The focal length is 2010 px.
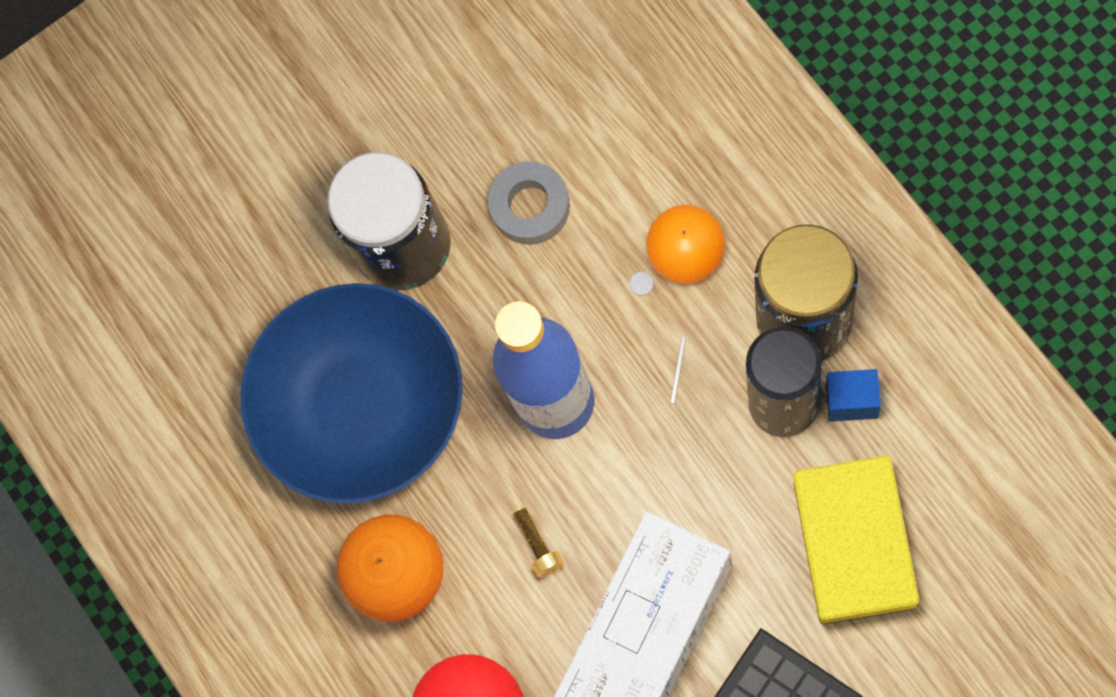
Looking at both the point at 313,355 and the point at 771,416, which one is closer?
the point at 771,416

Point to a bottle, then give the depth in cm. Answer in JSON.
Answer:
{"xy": [541, 372], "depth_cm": 138.2}

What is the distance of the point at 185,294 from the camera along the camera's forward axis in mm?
1603

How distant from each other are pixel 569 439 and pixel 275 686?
0.290m

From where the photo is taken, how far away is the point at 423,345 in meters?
1.552

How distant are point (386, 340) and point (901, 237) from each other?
40.6 cm

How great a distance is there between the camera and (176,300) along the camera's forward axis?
1.602 metres

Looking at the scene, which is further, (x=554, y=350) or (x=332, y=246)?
(x=332, y=246)

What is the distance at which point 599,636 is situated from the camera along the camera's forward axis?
1.432 metres

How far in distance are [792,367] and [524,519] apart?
9.79 inches

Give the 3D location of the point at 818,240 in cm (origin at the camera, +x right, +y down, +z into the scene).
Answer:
(18.3, -7.6, 141.6)

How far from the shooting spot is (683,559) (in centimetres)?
143.9

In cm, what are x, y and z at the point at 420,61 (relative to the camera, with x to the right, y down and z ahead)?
(-11.1, -23.3, 163.0)

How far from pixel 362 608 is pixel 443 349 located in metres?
0.207

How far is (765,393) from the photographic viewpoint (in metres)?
1.398

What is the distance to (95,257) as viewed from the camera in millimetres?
1619

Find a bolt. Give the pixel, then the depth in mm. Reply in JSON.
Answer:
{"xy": [538, 545], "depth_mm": 1506}

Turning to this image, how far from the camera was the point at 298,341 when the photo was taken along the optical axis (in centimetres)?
156.3

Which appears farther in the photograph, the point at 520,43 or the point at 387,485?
the point at 520,43
